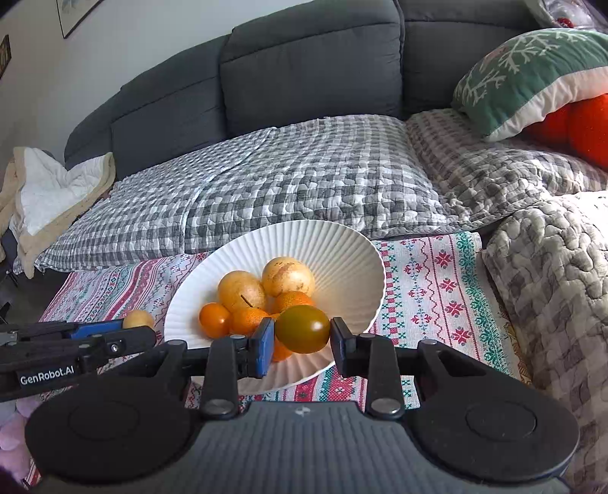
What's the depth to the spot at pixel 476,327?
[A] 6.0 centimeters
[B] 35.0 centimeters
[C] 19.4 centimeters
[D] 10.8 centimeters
C

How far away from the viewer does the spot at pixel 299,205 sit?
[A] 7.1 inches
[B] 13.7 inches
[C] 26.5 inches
B

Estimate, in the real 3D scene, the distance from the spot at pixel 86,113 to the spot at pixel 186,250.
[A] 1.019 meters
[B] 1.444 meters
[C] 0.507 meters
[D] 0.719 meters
B

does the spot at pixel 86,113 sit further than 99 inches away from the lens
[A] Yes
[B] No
B

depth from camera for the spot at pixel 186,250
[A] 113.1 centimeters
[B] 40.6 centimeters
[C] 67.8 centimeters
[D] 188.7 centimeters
B

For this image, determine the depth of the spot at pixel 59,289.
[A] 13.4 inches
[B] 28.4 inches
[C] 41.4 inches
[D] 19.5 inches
D

